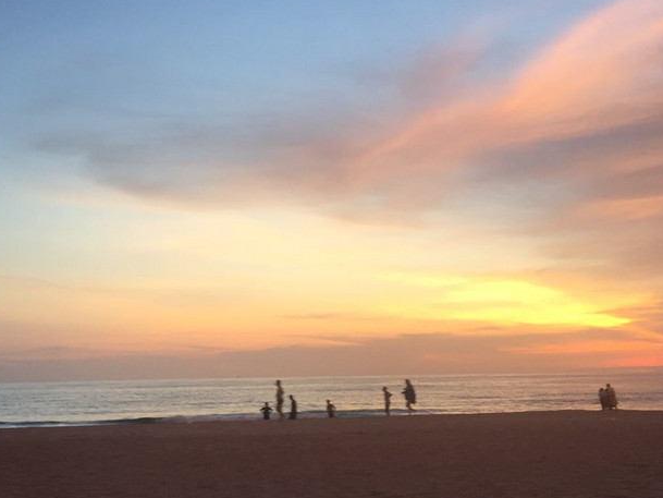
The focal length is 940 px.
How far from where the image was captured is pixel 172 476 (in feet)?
60.1

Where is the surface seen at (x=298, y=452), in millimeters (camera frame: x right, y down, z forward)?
(-802, 4962, 22945)

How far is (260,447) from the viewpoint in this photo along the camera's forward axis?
24.7m

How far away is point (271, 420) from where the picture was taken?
41616 mm

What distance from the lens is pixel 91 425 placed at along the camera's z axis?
1531 inches

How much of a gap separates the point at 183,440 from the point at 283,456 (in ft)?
20.9

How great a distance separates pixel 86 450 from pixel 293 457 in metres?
6.42

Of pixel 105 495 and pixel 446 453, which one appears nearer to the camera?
pixel 105 495

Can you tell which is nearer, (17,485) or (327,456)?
(17,485)

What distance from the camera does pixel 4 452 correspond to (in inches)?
981

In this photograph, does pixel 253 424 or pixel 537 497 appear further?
pixel 253 424

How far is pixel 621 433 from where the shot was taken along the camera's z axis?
2747 cm

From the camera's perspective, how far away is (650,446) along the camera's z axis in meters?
23.1

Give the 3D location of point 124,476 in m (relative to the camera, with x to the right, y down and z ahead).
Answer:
(-4.08, 4.48, 18.49)

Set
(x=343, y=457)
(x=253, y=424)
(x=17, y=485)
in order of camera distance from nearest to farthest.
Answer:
(x=17, y=485)
(x=343, y=457)
(x=253, y=424)

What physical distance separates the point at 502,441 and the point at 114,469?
34.5ft

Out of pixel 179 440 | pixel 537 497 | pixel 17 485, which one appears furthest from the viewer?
pixel 179 440

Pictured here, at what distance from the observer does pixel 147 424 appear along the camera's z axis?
127ft

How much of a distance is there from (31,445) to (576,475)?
16.7 metres

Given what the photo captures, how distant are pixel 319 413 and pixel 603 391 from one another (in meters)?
21.7

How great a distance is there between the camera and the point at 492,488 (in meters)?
15.6

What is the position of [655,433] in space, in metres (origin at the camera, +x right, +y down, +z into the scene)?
(9.27, 5.27, 27.12)

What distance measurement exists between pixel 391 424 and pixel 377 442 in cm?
875
